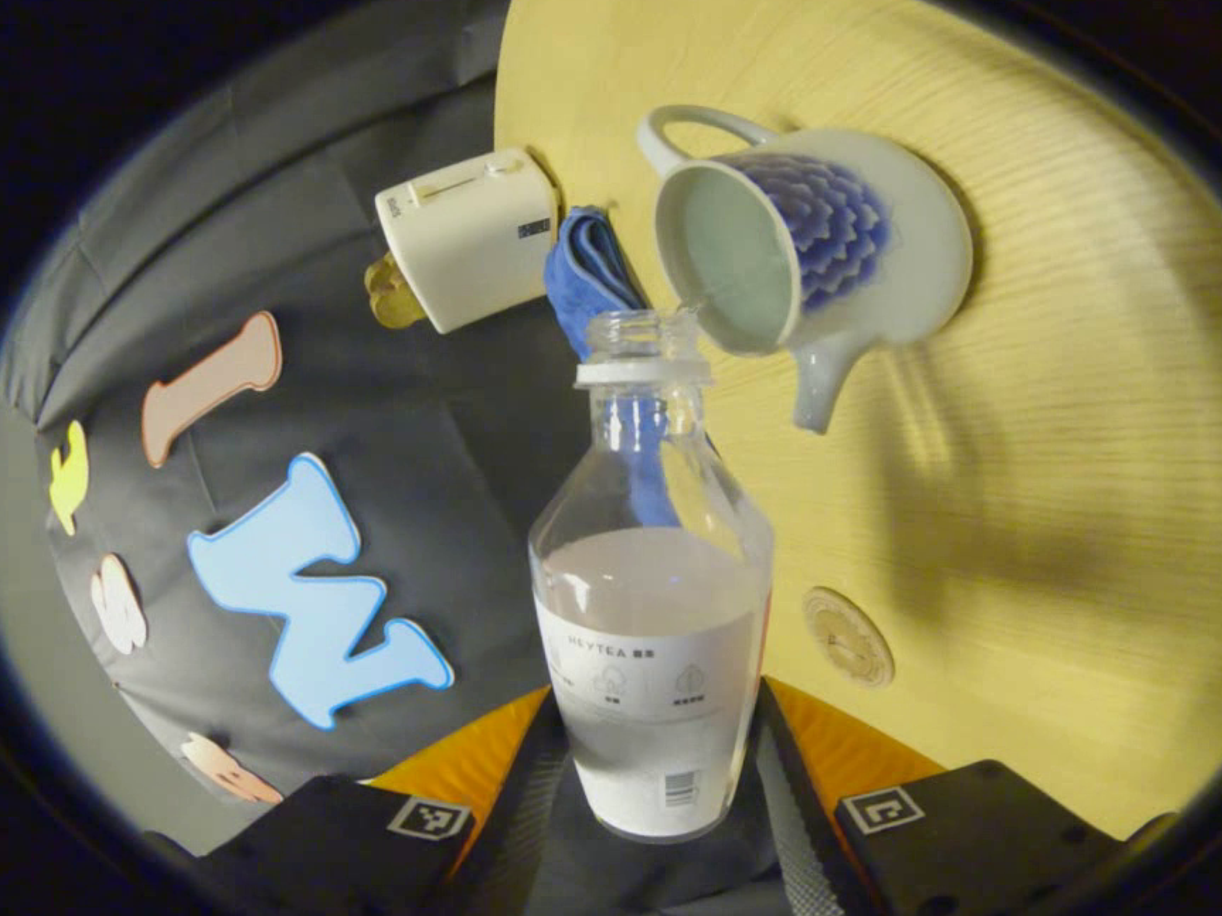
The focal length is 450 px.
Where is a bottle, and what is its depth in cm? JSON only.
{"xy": [650, 616], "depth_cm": 9.0}
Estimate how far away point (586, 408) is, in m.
0.567
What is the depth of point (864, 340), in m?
0.111
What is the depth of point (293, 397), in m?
0.450
